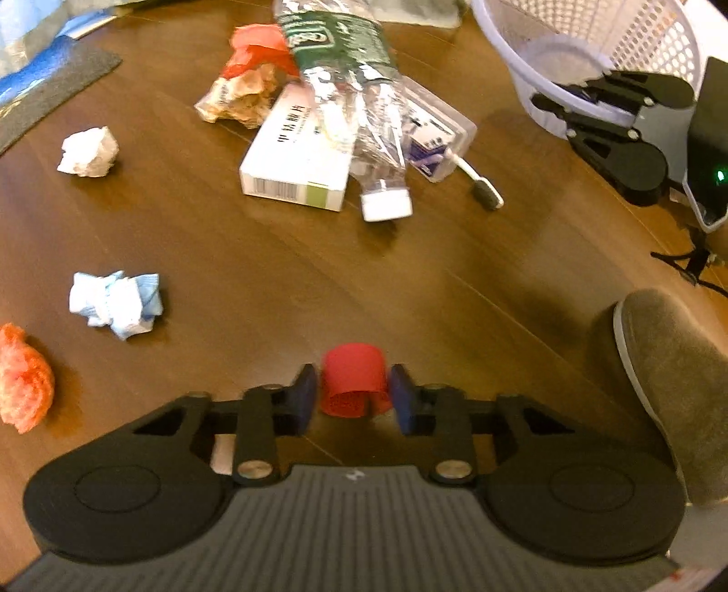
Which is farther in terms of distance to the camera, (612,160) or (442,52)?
(442,52)

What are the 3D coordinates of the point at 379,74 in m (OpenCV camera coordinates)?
(0.015, -0.143, 0.193)

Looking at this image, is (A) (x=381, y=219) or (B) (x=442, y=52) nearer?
(A) (x=381, y=219)

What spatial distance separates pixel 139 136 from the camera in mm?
230

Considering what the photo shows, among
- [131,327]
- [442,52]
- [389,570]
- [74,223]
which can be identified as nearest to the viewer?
[389,570]

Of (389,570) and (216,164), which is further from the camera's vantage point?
(216,164)

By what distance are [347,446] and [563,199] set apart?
30.5 cm

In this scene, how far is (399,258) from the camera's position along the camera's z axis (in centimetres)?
21.9

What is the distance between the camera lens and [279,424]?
9.1 centimetres

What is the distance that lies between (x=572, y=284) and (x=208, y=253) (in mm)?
278

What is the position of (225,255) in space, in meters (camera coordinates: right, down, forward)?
(-0.081, -0.021, 0.197)

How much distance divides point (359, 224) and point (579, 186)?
280 mm

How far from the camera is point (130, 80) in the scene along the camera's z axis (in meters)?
0.270

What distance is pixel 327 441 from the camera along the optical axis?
16.2 cm

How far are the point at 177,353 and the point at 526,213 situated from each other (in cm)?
28.7

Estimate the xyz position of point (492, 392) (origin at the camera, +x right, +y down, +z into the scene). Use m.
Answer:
(0.083, 0.063, 0.189)

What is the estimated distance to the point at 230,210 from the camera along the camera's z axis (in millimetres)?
212

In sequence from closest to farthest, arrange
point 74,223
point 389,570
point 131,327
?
1. point 389,570
2. point 131,327
3. point 74,223

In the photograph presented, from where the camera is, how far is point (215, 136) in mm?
241

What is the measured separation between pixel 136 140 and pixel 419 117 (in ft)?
0.790

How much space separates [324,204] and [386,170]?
48 mm

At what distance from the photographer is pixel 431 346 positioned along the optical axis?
0.643 ft

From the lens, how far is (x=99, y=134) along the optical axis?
0.579 ft
